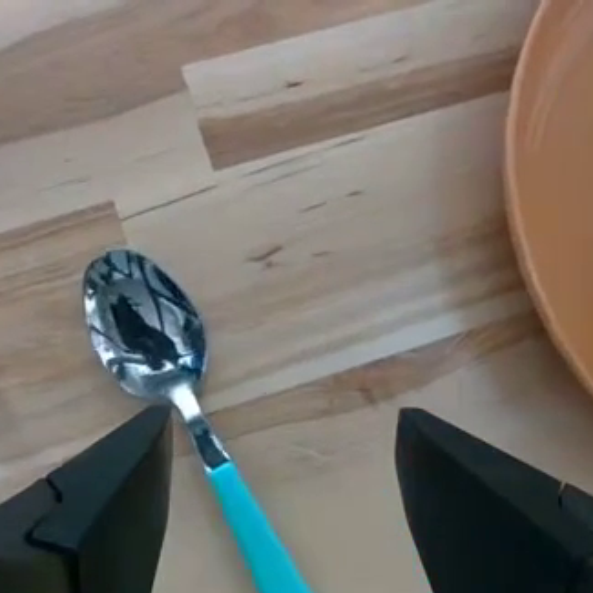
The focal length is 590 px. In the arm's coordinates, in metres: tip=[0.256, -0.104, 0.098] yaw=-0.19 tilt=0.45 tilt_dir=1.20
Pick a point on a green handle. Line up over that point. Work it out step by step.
Green handle: at (265, 551)
Going straight down, the gripper lands at: (245, 414)
Offset right in the image ≈ 0.006 m
Offset up in the image ≈ -0.050 m
Image right, in the arm's axes = (cos(yaw), sin(yaw)) = (cos(-0.19), sin(-0.19)) = (0.982, -0.189)
Image up, in the arm's axes = (-sin(yaw), cos(yaw)) = (0.189, 0.982)
Move = offset right · image right + offset up · image up = 0.006 · (0.982, -0.189) + (-0.050) · (0.189, 0.982) = (-0.004, -0.050) m
Goal = tip + move = (0.256, -0.104) + (-0.004, -0.050) = (0.252, -0.154) m
Distance to move = √((-0.004)² + (-0.050)²) = 0.050 m
Already lined up (within 0.02 m)? 0.050 ≥ 0.02, so no
